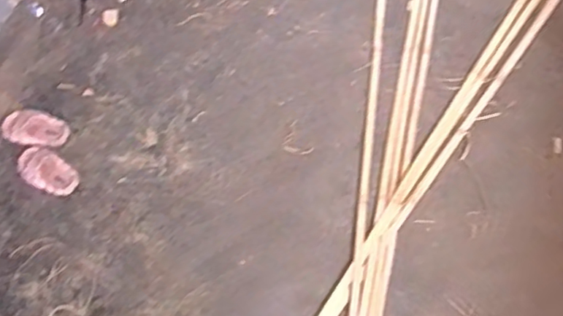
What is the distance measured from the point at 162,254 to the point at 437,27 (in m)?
1.123

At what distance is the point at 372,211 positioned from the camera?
159.4 cm

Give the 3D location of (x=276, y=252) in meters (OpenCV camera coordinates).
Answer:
(-0.013, 0.258, 1.558)

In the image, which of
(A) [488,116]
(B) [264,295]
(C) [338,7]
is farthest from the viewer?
(C) [338,7]

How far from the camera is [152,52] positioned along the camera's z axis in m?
1.831

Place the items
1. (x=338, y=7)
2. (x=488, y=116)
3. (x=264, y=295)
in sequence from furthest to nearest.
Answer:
1. (x=338, y=7)
2. (x=488, y=116)
3. (x=264, y=295)

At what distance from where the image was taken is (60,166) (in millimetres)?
1625

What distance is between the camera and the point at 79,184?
1626 millimetres

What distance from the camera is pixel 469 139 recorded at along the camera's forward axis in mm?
1675

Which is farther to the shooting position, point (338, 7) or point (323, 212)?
point (338, 7)

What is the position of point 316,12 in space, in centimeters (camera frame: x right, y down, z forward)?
(11.6, -48.2, 186.7)

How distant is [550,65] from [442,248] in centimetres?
73.1

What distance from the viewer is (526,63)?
1789mm

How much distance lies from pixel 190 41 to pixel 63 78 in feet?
1.329

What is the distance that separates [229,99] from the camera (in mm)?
1752

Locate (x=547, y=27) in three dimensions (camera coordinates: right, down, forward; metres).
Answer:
(0.882, -0.434, 1.847)

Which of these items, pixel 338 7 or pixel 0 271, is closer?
pixel 0 271

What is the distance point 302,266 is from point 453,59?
32.52 inches

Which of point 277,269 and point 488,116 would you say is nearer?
point 277,269

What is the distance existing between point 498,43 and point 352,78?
0.496 m

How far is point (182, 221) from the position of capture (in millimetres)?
1602

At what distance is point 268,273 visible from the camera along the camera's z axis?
153.8 centimetres

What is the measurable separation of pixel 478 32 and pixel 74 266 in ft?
4.615
